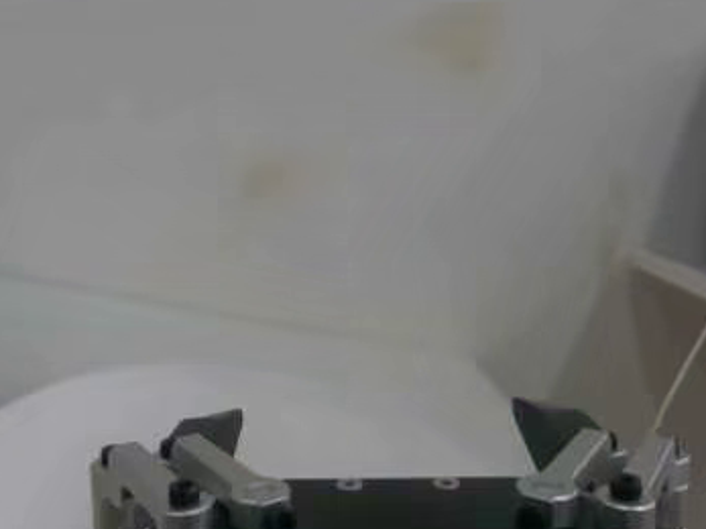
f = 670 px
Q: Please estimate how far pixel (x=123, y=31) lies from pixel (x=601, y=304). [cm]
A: 59.1 cm
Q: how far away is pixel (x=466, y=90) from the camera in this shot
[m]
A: 0.702 m
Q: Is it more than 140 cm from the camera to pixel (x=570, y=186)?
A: no
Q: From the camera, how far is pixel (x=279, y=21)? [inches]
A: 25.5 in
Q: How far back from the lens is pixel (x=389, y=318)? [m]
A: 0.730 m
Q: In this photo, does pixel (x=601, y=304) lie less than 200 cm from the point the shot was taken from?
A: yes
